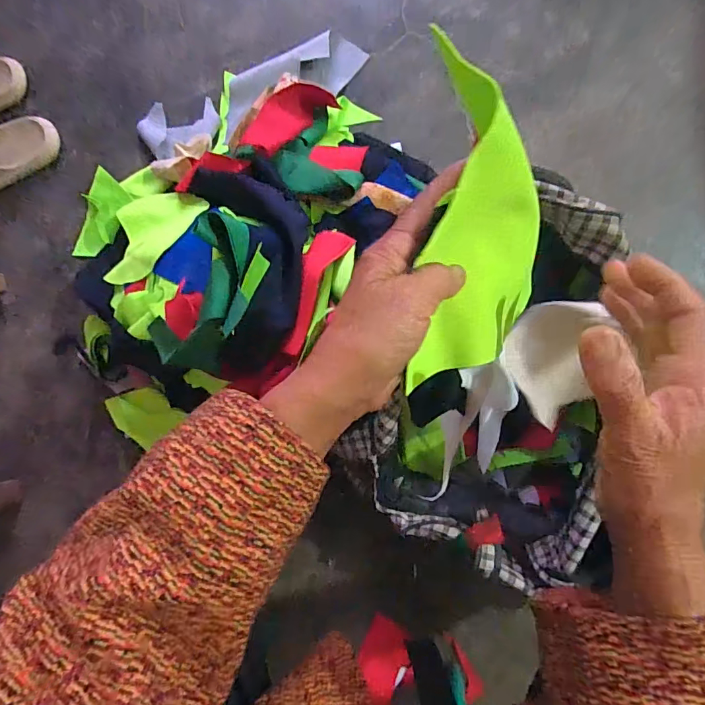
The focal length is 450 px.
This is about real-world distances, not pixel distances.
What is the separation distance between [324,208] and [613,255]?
0.363 meters

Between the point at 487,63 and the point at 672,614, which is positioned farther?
the point at 487,63

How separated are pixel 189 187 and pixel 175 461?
1.775 ft

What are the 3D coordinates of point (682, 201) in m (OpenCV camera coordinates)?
(0.471, -0.216, 0.647)

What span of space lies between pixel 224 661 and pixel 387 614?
52.5cm

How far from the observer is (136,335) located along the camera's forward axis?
593 millimetres

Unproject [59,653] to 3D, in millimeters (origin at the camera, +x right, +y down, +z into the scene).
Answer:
(-134, 137, 206)

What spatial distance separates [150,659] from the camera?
0.702 feet

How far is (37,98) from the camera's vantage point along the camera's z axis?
771 millimetres

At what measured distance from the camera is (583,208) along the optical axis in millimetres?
473

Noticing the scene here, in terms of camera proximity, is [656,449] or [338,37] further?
[338,37]

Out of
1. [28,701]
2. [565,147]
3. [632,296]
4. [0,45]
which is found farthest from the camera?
[0,45]

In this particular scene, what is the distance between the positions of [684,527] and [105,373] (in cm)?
75.4

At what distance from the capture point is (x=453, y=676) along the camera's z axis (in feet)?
2.132

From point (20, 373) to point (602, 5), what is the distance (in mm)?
1108

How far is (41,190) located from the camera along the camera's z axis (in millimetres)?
767

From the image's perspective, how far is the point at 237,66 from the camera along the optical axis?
29.43 inches

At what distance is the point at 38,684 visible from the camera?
7.55 inches

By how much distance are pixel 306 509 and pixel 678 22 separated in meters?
0.893

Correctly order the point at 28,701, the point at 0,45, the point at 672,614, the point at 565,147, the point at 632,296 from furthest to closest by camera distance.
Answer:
1. the point at 0,45
2. the point at 565,147
3. the point at 632,296
4. the point at 672,614
5. the point at 28,701

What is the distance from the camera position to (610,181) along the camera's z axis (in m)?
0.660

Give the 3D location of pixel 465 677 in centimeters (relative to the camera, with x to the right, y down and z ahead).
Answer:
(16.6, 48.1, 67.0)
